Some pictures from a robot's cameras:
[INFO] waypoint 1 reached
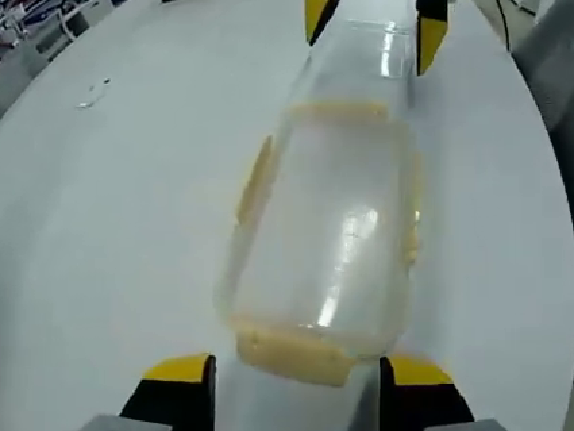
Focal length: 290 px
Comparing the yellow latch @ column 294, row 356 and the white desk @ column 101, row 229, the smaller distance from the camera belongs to the yellow latch.
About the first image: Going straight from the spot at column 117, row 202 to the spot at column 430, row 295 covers 25 centimetres.
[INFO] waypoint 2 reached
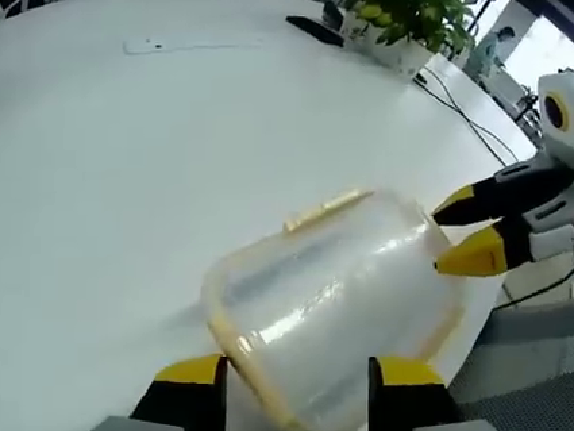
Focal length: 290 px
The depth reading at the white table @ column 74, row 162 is 21 centimetres.
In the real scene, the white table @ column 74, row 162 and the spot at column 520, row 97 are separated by 366 centimetres, point to point.
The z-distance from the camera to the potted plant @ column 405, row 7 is 51 centimetres.
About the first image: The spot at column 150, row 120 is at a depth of 27 centimetres.
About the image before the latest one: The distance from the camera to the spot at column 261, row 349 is 15 centimetres.
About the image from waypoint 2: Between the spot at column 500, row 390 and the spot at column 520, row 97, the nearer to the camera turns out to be the spot at column 500, row 390.
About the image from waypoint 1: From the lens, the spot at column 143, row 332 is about 16 centimetres away.
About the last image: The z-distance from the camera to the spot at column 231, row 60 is 40 centimetres.
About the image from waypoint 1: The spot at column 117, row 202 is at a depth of 22 centimetres.
